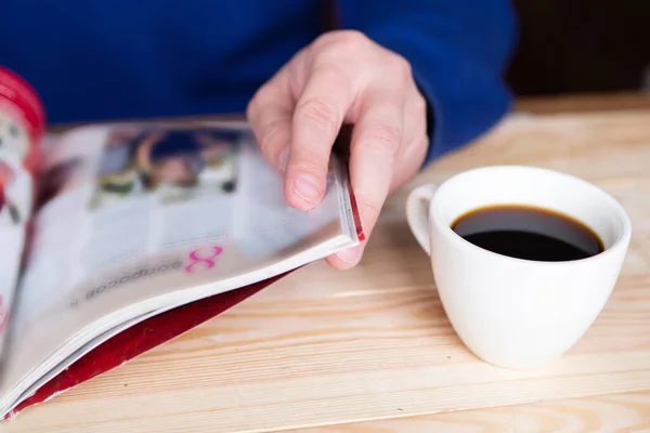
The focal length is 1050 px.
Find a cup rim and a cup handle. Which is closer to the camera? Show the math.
Cup rim: at (537, 262), depth ≈ 40.5 cm
Cup handle: at (420, 214), depth ≈ 47.7 cm
Comparison: 40.5 < 47.7
Closer: cup rim
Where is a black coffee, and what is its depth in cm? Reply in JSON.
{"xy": [528, 234], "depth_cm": 45.8}
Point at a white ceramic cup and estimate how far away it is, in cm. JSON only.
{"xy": [512, 285], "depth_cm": 41.1}
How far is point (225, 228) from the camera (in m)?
0.486
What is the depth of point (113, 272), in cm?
46.6
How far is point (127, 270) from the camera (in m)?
0.464
